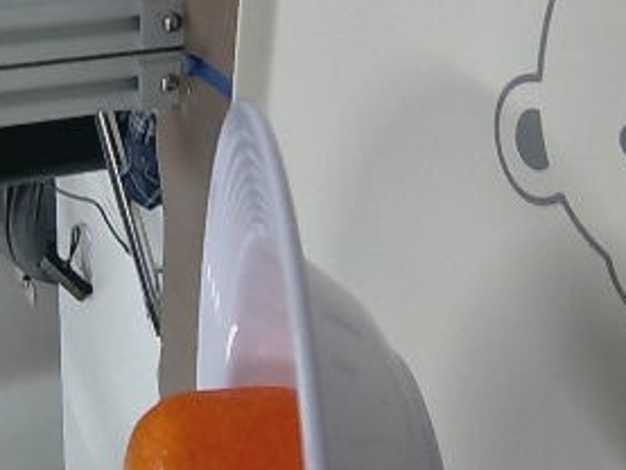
Input: Report the depth value at the spot at pixel (536, 405). Answer in mm. Tell me briefly.
Output: Estimated at 309 mm.
Input: Report the depth value at the spot at pixel (129, 462). Answer in mm. Tell me briefly.
Output: Estimated at 207 mm.
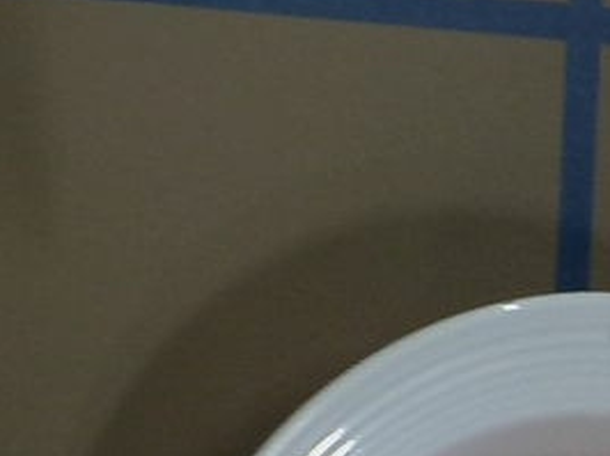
Input: Report the depth value at the spot at pixel (134, 241). Answer in mm. Tell me briefly.
Output: Estimated at 266 mm.
Input: Report the depth value at the spot at pixel (608, 97). Answer in mm. Tell me briefly.
Output: Estimated at 301 mm.
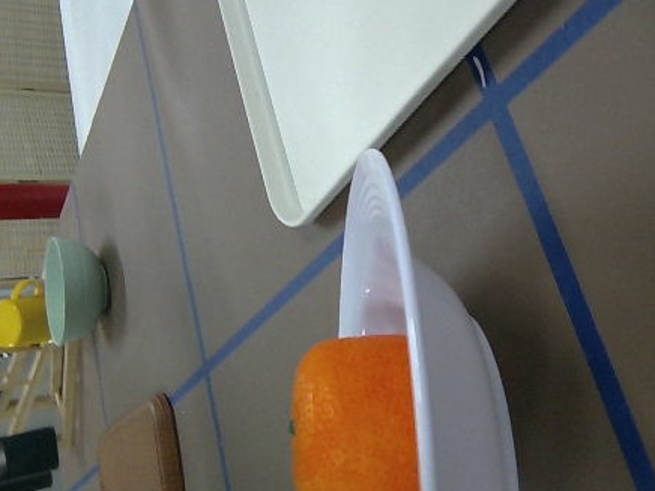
Input: Report the depth value at the spot at pixel (226, 314). Answer in mm. Tell me briefly.
Output: Estimated at 559 mm.
Input: Report the depth value at the spot at pixel (513, 107). Answer in mm. Tell me briefly.
Output: Estimated at 274 mm.
